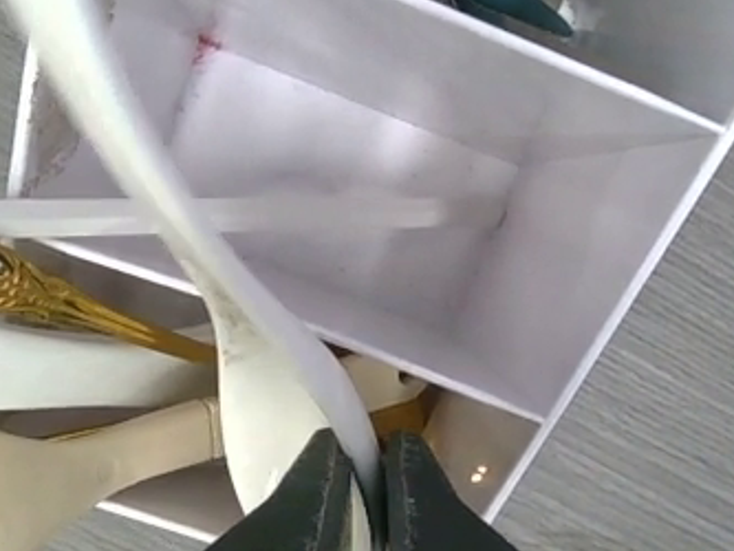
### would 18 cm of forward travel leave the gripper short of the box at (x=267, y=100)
No

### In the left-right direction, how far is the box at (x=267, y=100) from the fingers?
Left 1.1 in

